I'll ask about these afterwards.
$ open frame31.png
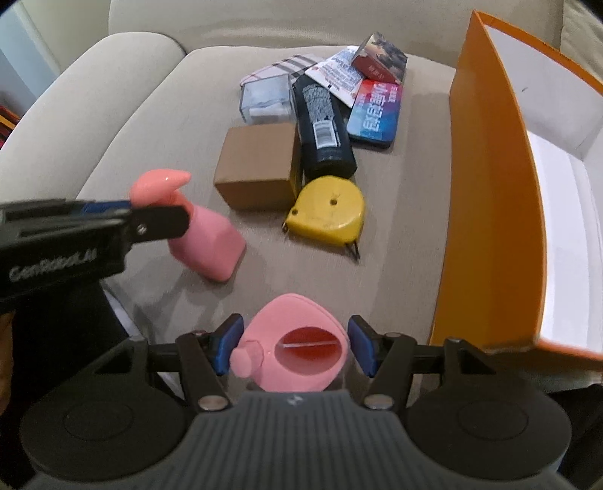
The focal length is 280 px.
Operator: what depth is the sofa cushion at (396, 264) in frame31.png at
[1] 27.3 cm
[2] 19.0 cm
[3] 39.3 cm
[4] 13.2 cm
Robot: 2
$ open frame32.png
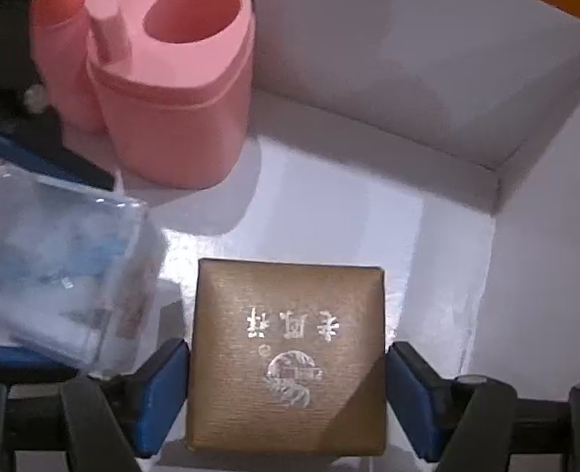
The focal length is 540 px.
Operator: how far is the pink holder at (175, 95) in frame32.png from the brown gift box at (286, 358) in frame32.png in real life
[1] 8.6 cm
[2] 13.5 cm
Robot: 1
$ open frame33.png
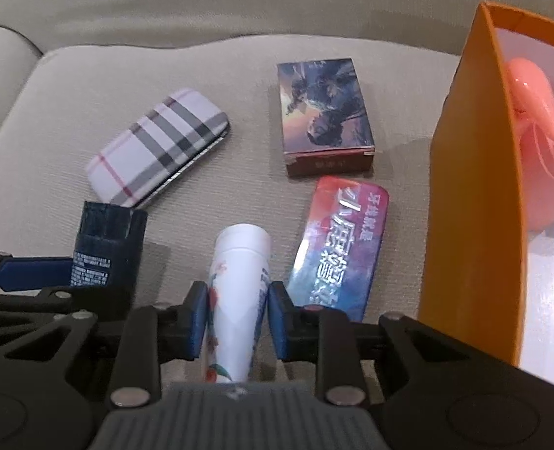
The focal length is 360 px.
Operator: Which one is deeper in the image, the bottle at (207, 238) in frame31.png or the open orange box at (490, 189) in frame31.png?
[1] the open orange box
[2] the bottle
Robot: 2
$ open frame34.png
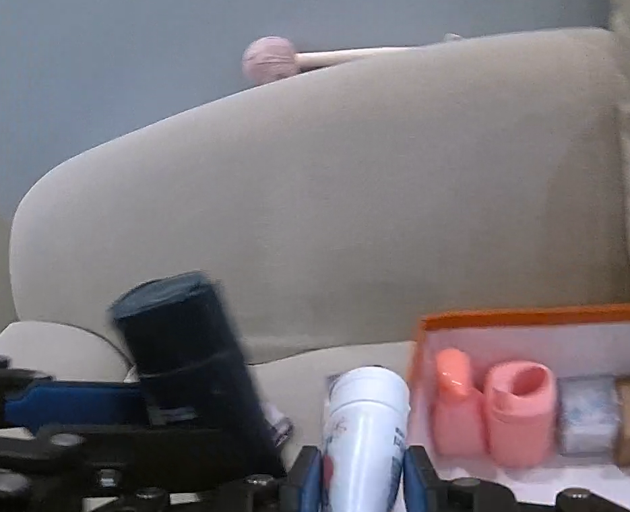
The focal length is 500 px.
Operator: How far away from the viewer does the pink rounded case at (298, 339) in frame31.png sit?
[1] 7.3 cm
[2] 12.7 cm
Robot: 2
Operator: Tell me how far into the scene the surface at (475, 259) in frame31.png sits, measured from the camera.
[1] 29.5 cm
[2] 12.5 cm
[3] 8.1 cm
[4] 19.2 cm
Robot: 2
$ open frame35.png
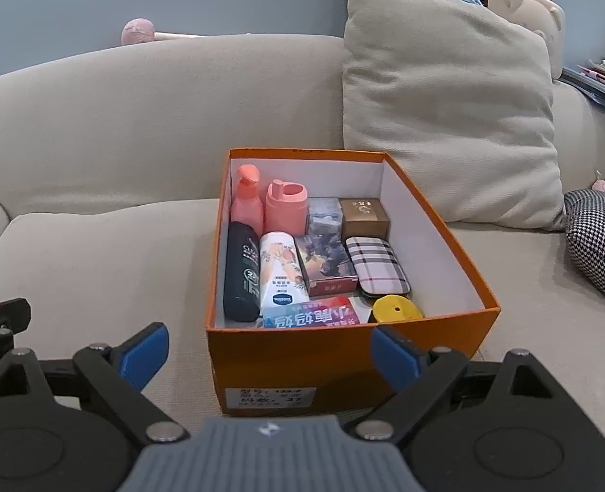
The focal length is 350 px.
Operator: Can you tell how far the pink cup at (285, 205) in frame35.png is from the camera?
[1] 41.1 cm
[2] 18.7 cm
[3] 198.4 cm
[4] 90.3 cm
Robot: 1
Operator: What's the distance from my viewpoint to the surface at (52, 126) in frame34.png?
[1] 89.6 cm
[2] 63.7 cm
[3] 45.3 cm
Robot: 1
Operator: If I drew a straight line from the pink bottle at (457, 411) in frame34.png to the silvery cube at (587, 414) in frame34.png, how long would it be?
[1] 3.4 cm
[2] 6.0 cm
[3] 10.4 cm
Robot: 3
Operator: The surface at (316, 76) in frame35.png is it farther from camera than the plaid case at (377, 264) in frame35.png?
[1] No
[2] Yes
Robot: 2
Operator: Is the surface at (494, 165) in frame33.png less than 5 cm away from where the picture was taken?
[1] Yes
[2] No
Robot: 2
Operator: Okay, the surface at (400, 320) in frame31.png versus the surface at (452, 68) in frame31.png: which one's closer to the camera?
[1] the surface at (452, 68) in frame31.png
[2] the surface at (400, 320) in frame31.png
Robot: 2
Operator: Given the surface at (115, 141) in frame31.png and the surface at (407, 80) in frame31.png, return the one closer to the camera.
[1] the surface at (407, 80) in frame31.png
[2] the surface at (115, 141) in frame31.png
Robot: 1
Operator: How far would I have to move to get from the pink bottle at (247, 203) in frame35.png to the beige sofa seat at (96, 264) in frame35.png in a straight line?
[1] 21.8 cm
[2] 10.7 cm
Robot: 1
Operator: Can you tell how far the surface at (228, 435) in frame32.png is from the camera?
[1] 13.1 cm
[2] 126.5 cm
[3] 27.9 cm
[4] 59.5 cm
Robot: 1
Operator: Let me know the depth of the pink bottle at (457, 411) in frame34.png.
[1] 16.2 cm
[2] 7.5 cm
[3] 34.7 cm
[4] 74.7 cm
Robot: 3
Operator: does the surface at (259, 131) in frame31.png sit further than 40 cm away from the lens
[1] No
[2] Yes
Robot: 1
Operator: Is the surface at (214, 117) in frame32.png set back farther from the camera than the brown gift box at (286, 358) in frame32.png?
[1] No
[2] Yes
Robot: 2
